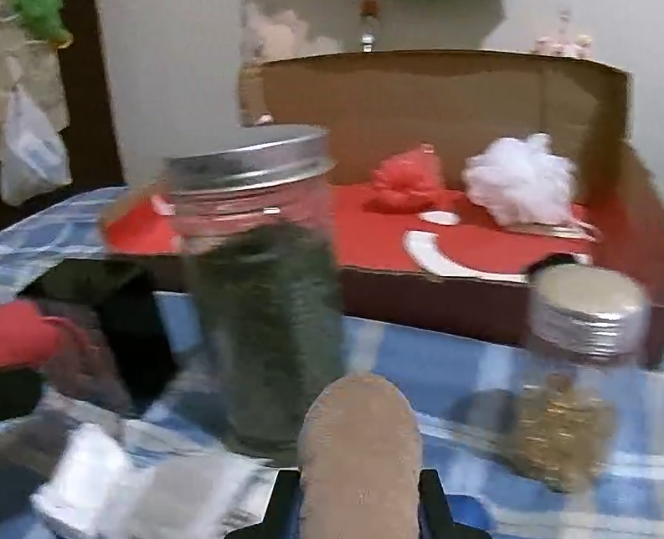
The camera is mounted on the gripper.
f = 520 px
<question>What's the camera depth reading for the tan round sponge near (357, 482)?
(1) 4.5cm
(2) 9.4cm
(3) 41.1cm
(4) 19.6cm</question>
<answer>(2)</answer>
<question>Estimate the distance between the camera and the spot at (163, 46).
(1) 308.4cm
(2) 149.8cm</question>
<answer>(2)</answer>
<question>Tell me the distance from the camera to the spot at (591, 29).
(1) 212.5cm
(2) 104.8cm</question>
<answer>(2)</answer>
<question>Depth reading at the spot at (488, 266)?
(1) 74.6cm
(2) 15.9cm
(3) 34.4cm</question>
<answer>(3)</answer>
<question>How far does the spot at (357, 519) lie from the point of view of this shot?
(1) 4.8cm
(2) 8.6cm</question>
<answer>(2)</answer>
<question>Along the viewing direction, how far away is the spot at (24, 332)?
(1) 30.2cm
(2) 102.8cm
(3) 16.3cm
(4) 55.7cm</question>
<answer>(3)</answer>
